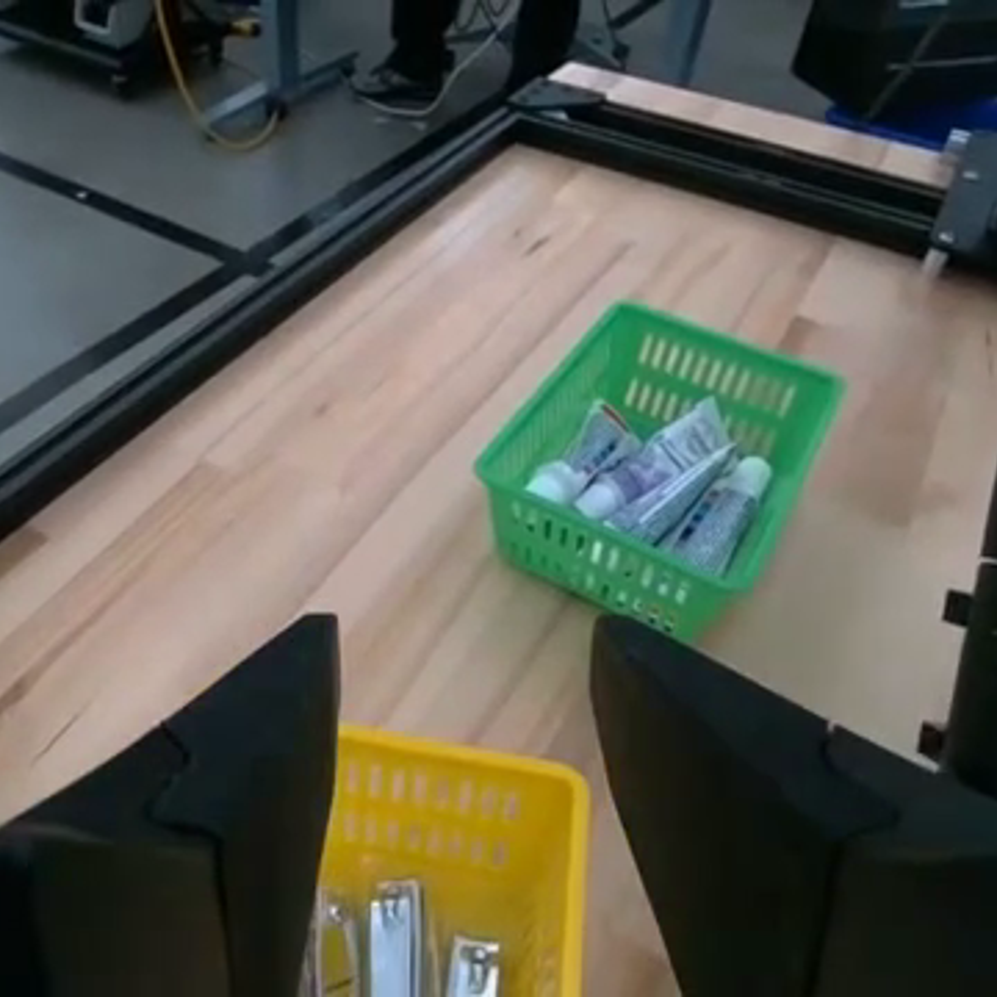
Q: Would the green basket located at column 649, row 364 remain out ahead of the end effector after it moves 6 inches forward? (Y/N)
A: Y
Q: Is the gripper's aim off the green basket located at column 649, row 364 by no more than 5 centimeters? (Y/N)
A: N
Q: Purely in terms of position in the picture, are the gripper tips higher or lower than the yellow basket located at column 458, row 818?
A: higher
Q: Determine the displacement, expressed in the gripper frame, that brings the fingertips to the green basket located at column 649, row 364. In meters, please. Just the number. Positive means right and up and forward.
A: [0.118, -0.031, 0.349]
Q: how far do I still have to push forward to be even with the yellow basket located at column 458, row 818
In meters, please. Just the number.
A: 0.133
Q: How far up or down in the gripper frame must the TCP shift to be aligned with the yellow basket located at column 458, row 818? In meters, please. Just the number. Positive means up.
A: -0.131
